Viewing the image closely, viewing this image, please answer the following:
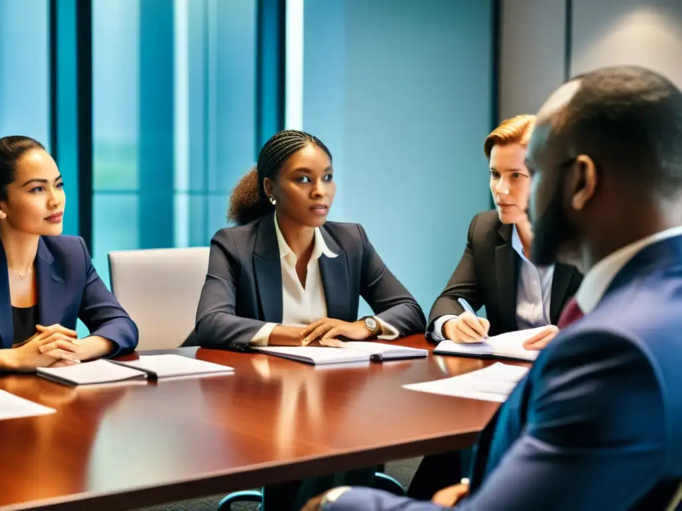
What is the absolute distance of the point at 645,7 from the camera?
532 cm

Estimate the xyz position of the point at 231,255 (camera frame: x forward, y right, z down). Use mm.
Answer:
(3061, -394, -1)

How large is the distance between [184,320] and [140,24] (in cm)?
232

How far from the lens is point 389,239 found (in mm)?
5910

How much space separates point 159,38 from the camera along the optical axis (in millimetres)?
5023

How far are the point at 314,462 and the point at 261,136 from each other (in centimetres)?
422

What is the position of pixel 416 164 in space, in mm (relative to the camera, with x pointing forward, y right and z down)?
(6031, 536, -649)

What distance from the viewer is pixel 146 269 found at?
3279 mm

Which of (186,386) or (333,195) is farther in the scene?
(333,195)

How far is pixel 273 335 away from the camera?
2.68 metres

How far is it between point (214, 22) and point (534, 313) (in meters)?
3.15

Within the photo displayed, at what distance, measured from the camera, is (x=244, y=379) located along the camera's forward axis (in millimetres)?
2115

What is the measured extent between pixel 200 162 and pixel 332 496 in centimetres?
432

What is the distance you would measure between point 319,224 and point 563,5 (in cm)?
354

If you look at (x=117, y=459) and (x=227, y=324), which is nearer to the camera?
(x=117, y=459)

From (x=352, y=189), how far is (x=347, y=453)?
14.1 feet

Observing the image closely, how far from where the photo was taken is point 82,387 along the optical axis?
200cm

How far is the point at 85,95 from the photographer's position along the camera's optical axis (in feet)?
15.5

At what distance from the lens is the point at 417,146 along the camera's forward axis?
6.02m

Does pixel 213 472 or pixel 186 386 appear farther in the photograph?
pixel 186 386

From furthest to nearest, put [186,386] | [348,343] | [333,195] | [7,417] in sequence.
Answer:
1. [333,195]
2. [348,343]
3. [186,386]
4. [7,417]

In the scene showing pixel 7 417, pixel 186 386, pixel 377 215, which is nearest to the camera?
pixel 7 417

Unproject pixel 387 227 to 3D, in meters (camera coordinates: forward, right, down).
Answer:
(5.89, 0.32, -0.20)
